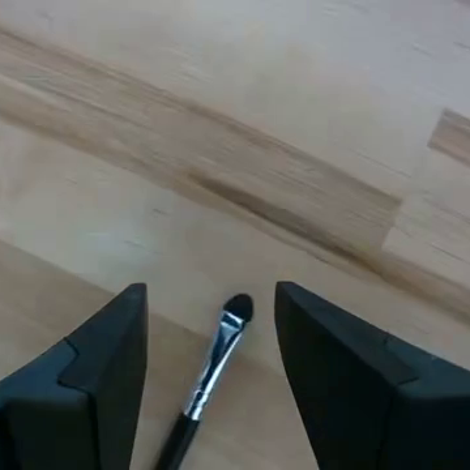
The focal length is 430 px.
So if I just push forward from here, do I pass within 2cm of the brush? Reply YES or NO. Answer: YES
